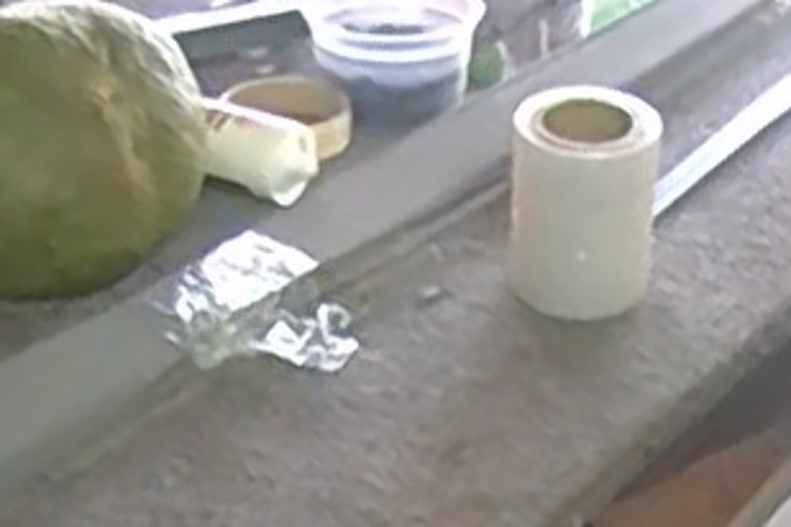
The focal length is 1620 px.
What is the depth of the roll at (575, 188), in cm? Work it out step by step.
Endpoints: (589, 84), (580, 321)
True size ~ 12.7 cm
Apparent size = sqrt((589 - 580)**2 + (321 - 84)**2) = 237 px
Depth = focal length * true size / apparent size = 1620 * 12.7 / 237 = 86.8 cm
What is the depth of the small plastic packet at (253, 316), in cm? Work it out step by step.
Endpoints: (167, 312), (348, 312)
True size ~ 9.4 cm
Apparent size = 348 - 167 = 181 px
Depth = focal length * true size / apparent size = 1620 * 9.4 / 181 = 84.1 cm
